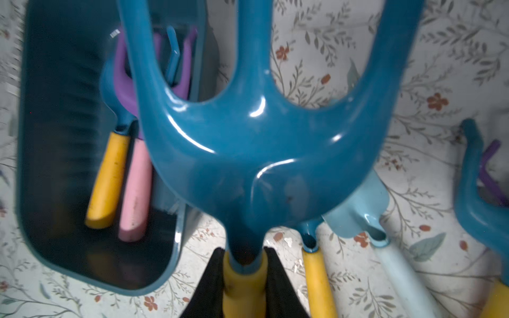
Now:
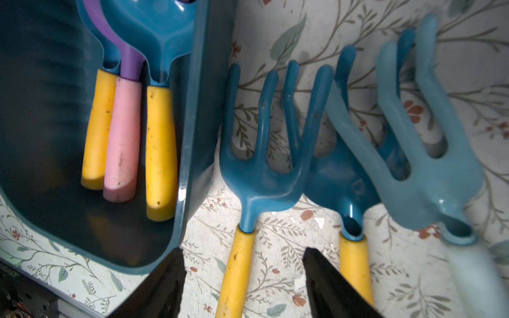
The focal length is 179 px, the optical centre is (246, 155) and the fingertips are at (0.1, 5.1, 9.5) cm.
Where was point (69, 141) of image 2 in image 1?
[79, 188]
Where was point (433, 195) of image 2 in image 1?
[360, 213]
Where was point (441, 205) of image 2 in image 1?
[366, 219]
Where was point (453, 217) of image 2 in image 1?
[375, 227]
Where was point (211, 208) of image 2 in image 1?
[201, 238]
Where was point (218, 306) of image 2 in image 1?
out of view
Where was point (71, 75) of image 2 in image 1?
[86, 136]
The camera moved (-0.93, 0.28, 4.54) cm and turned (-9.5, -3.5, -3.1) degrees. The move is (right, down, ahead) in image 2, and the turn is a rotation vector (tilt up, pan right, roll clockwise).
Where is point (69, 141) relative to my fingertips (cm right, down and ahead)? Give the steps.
Match in image 1: (79, 188)
Lens distortion: small
With the camera's turn undone = (79, 188) rotated by (9.5, 3.5, 3.1) degrees = (100, 149)
Disparity in x = 100 - 69 = 31 px
Pixels from centre = 100 - 246 = -146 px
Depth = (focal length · move right - pixels from centre · move ahead) / disparity = (179 · (-0.93) - (-146) · 4.54) / 31 = (-166.47 - (-662.84)) / 31 = 496.37 / 31 = 16.0 cm
Right of the camera = (x - centre x) · depth / focal length = (69 - 246) · 16.0 / 179 = -15.8 cm
Down from the camera = (y - centre y) · depth / focal length = (141 - 155) · 16.0 / 179 = -1.3 cm
Offset = (right, down, depth) - fingertips = (-15.8, -1.3, 16.0) - (0.1, 5.1, 9.5) = (-15.9, -6.4, 6.5) cm
If I closed now, would that point be between the fingertips? no
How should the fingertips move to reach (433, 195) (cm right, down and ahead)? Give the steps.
Match in image 1: (360, 213)
Lens distortion: small
With the camera's turn undone = (360, 213) rotated by (9.5, 3.5, 3.1) degrees = (368, 190)
Disparity in x = 368 - 433 = -65 px
Pixels from centre = 368 - 246 = 122 px
Depth = (focal length · move right - pixels from centre · move ahead) / disparity = (179 · (-0.93) - 122 · 4.54) / (-65) = (-166.47 - 553.88) / (-65) = -720.35 / (-65) = 11.1 cm
Right of the camera ≈ 11.6 cm
Down from the camera ≈ 2.3 cm
Offset = (right, down, depth) - fingertips = (11.6, 2.3, 11.1) - (0.1, 5.1, 9.5) = (11.5, -2.8, 1.6) cm
If I closed now, would that point be between the fingertips? no
